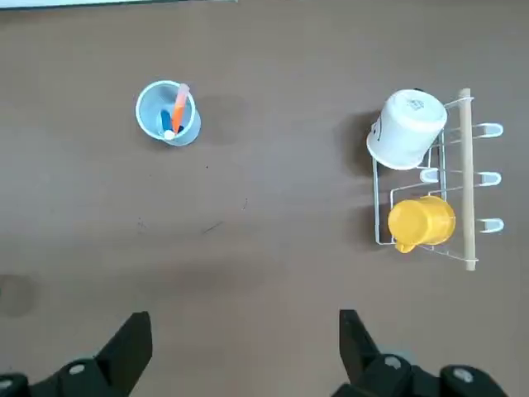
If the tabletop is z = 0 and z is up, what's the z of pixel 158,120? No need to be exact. 5 cm
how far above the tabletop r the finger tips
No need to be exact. 44 cm
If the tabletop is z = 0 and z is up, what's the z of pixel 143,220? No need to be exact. 0 cm
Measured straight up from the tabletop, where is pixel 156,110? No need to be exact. 5 cm
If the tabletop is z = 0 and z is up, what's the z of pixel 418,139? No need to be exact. 15 cm
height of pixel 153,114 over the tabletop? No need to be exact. 5 cm
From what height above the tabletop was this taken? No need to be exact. 59 cm
